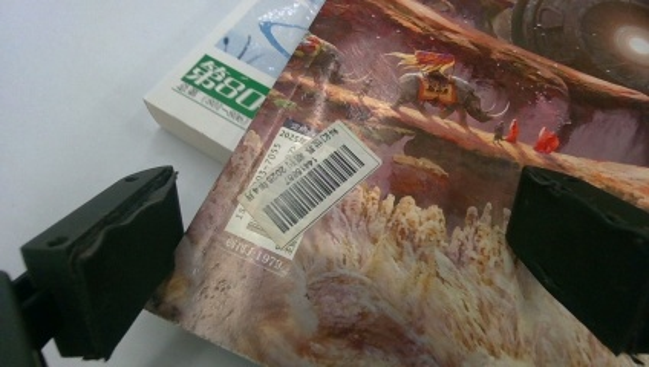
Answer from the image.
1. What's the depth to the barcode sticker at 309,184?
(A) 0.05 meters
(B) 0.17 meters
(C) 0.02 meters
(D) 0.09 meters
D
2. What's the depth to point 326,156?
(A) 0.09 meters
(B) 0.17 meters
(C) 0.32 meters
A
3. What's the depth to point 400,43?
(A) 0.11 meters
(B) 0.08 meters
A
